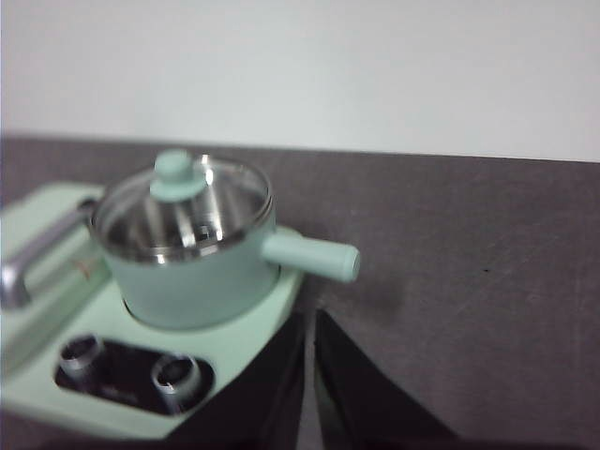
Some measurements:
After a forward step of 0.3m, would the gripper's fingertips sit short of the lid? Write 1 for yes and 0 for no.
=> 0
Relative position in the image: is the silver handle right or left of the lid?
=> left
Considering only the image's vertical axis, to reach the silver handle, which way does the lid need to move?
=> down
